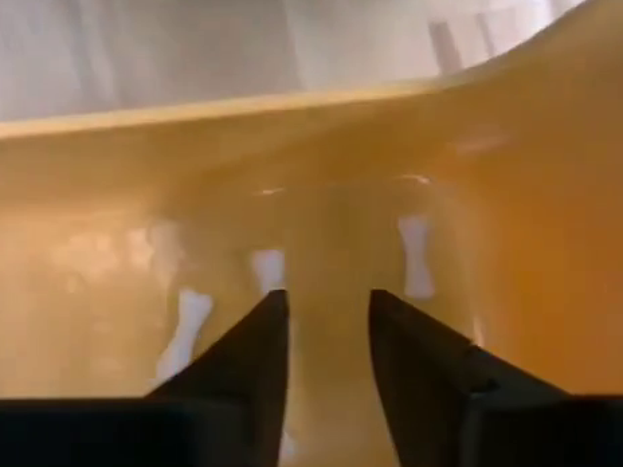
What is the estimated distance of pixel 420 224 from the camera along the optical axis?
12.9 centimetres

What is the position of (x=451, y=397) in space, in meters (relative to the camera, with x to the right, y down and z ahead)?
(0.020, 0.023, 0.062)

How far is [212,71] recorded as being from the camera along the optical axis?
0.412 ft

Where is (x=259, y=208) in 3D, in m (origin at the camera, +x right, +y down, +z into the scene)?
(-0.015, -0.007, 0.121)

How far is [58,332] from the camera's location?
11.4 cm

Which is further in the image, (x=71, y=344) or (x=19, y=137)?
(x=71, y=344)

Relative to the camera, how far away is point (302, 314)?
12.4 cm

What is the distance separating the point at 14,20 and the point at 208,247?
3.30 inches

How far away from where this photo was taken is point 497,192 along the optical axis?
11.6cm

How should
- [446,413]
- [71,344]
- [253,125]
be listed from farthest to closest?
[71,344]
[253,125]
[446,413]

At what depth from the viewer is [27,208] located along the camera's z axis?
11.0 centimetres

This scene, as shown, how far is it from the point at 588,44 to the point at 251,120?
60 mm

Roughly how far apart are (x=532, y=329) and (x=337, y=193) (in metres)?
0.064

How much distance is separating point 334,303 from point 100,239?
6.8cm

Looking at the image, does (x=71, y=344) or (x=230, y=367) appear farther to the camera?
(x=71, y=344)

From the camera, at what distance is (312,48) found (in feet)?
0.430

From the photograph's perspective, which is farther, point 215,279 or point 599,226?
point 215,279

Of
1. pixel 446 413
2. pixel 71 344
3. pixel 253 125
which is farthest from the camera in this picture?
pixel 71 344

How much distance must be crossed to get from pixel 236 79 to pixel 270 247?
5.1cm

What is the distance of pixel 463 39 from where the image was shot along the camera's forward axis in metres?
0.140

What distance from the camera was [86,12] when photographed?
12.0 centimetres

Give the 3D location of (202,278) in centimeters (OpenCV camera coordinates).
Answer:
(-3.1, 1.3, 12.1)

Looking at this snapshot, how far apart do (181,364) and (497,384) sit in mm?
87
